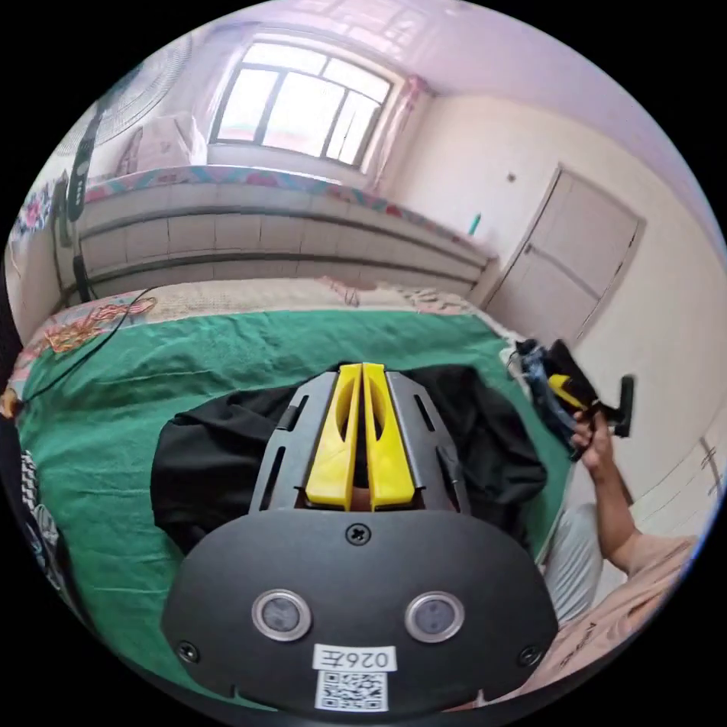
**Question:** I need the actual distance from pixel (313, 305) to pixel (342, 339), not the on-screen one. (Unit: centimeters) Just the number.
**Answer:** 18.8

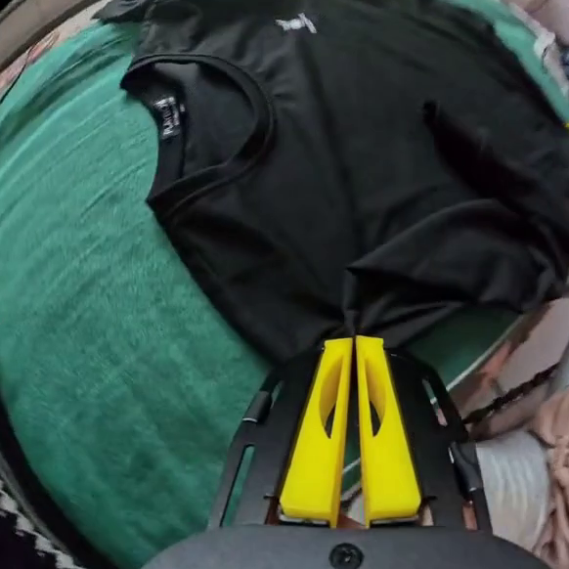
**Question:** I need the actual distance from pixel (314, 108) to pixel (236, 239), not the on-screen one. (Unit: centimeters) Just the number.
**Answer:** 18.1

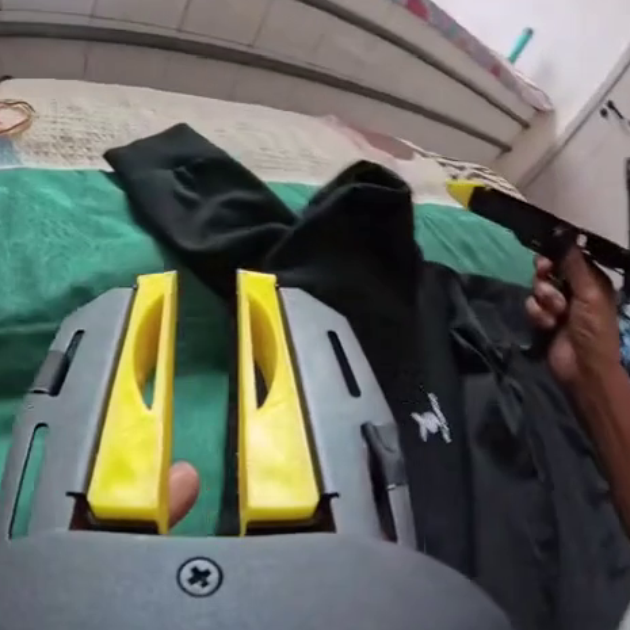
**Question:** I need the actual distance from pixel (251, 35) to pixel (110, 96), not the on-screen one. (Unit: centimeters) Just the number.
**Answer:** 76.9

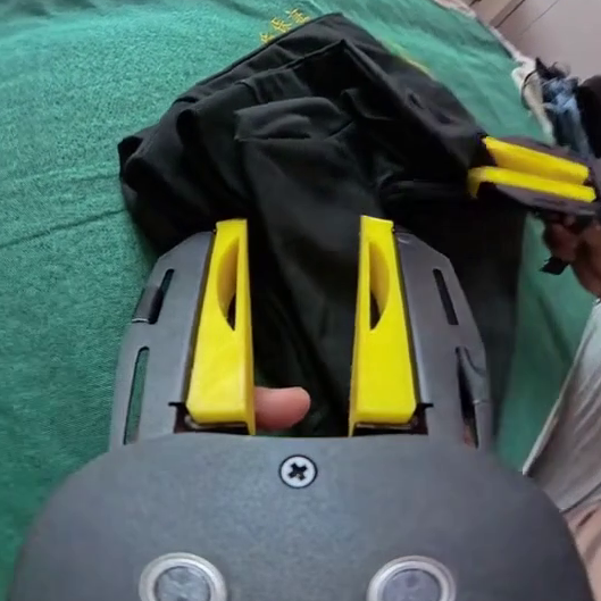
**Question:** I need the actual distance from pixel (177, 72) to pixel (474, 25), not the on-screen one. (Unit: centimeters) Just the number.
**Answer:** 98.4

